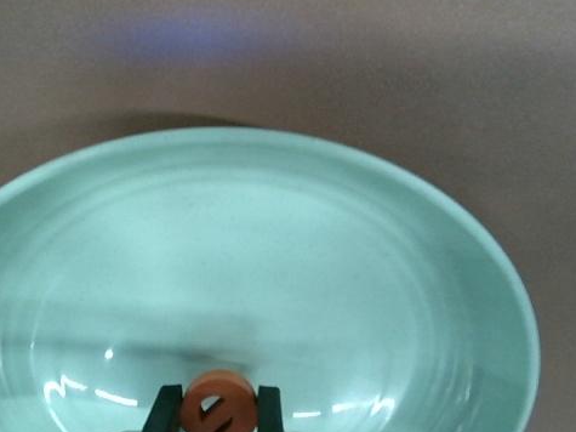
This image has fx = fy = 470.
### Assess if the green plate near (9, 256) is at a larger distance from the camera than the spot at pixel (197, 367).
Nope.

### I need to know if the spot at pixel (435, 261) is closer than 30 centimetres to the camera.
Yep.

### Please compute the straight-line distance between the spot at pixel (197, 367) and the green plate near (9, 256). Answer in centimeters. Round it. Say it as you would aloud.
Seven centimetres.

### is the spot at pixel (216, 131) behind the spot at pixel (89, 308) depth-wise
Nope.

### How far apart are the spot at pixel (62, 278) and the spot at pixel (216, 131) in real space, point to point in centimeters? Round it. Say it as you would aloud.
Seven centimetres.

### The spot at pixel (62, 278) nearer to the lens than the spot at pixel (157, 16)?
Nope.

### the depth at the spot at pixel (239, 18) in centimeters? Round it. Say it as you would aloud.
Twelve centimetres.

